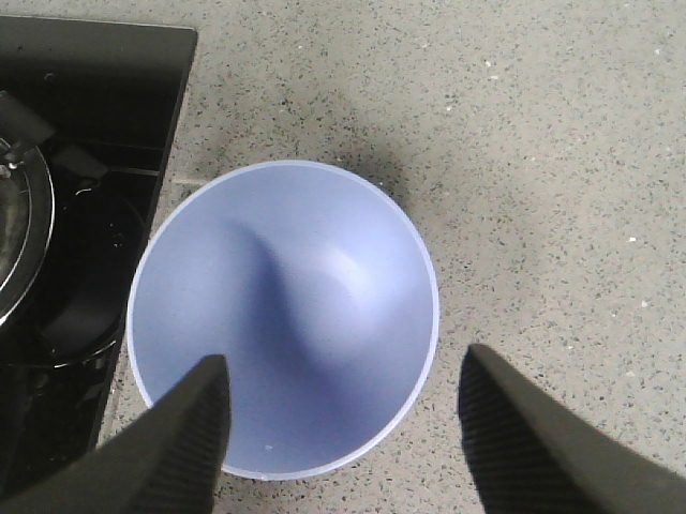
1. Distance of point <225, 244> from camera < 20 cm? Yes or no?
no
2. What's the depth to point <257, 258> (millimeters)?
316
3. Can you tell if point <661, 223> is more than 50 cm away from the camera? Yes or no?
no
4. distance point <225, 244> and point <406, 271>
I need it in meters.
0.112
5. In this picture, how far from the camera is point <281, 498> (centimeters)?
29.4
